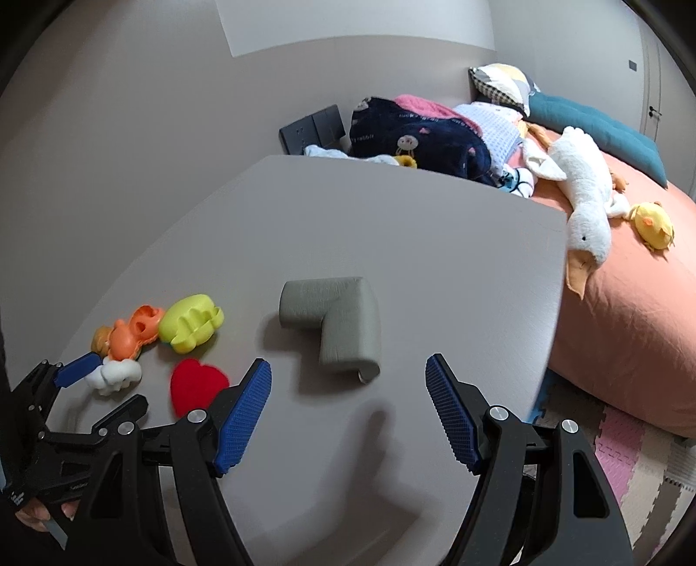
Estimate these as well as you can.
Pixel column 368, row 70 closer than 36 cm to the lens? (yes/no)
no
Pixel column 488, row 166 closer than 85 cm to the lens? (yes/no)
yes
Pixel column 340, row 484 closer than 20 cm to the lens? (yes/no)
yes
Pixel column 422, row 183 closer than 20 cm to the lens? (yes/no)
no
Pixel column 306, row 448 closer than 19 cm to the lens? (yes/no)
yes
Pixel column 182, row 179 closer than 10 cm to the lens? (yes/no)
no
